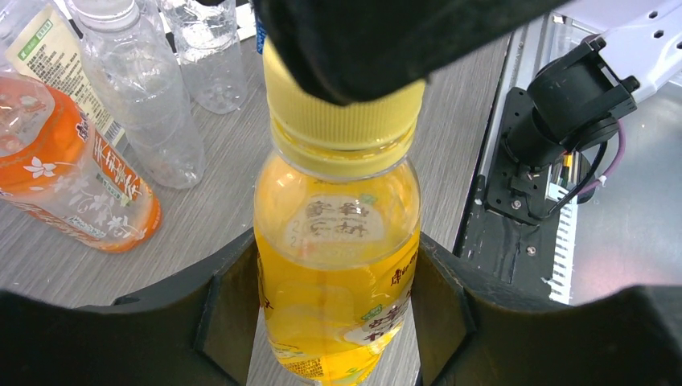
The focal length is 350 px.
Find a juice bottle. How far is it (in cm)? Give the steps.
Pixel: (338, 265)
Opposite edges: (253, 210), (419, 221)
Apparent span = √((419 - 253)² + (221 - 210)²) = 166 px
Physical span ≈ 4.8 cm
Depth = focal length · physical span / apparent span = 350 · 4.8 / 166 = 10.1 cm
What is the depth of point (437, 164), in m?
0.42
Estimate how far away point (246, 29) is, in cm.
46.0
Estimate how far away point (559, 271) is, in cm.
38.6
